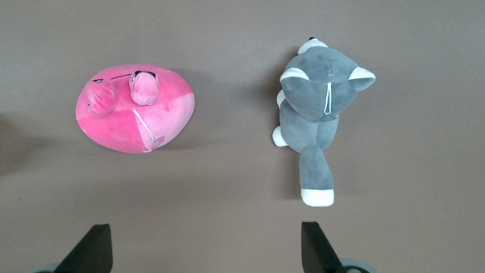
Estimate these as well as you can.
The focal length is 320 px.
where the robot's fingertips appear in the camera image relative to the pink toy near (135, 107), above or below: below
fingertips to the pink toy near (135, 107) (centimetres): 32.5
